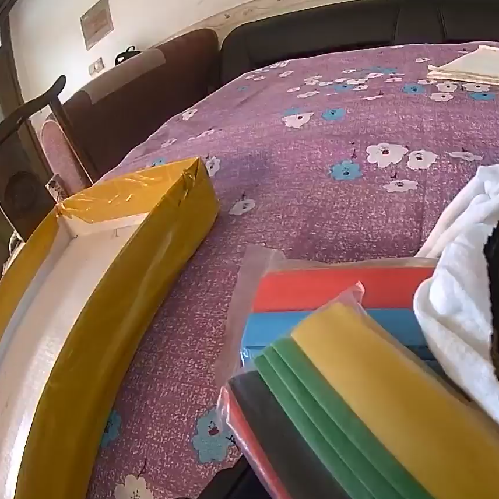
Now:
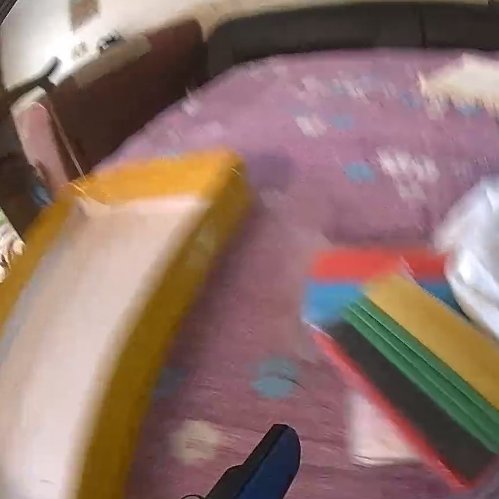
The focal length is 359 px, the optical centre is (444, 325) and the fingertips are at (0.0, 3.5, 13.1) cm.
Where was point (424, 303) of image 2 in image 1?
[370, 347]
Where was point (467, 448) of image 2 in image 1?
out of view
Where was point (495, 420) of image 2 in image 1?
out of view
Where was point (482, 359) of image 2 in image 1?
[451, 442]
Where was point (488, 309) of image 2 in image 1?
[466, 357]
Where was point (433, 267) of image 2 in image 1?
[406, 286]
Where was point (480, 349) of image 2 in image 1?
[448, 423]
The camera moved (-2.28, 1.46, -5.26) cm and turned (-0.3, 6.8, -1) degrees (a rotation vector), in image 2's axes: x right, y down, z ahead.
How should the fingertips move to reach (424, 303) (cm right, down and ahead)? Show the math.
Match in image 1: (370, 347)
Lens distortion: small
With the camera's turn undone = (370, 347) rotated by (0.3, -6.8, 1) degrees = (324, 344)
Shift in x = 324 − 424 = -100 px
Pixels from centre = 324 − 444 = -120 px
Depth = (focal length × move right − pixels from centre × move ahead) ÷ shift = (359 × (-2.28) − (-120) × (-5.26)) ÷ (-100) = (-818.52 − 631.2) ÷ (-100) = -1449.72 ÷ (-100) = 14.5 cm
Right of the camera = (x − centre x) × depth ÷ focal length = (424 − 444) × 14.5 ÷ 359 = -0.8 cm
Down from the camera = (y − centre y) × depth ÷ focal length = (303 − 325) × 14.5 ÷ 359 = -0.9 cm
From the fingertips = (right, down, depth) − fingertips = (-0.8, -0.9, 14.5) − (0.0, 3.5, 13.1) = (-0.8, -4.4, 1.4) cm
Would the fingertips close on that exact spot? no
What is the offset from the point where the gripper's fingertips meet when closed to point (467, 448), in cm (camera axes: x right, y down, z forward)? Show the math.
Match in image 1: out of view, so can't triangulate
Depth ≈ 11.4 cm
Right of the camera ≈ 0.8 cm
Down from the camera ≈ 4.1 cm
From the fingertips = (right, down, depth) − fingertips = (0.8, 4.1, 11.4) − (0.0, 3.5, 13.1) = (0.8, 0.6, -1.7) cm
Would the fingertips close on that exact spot? yes
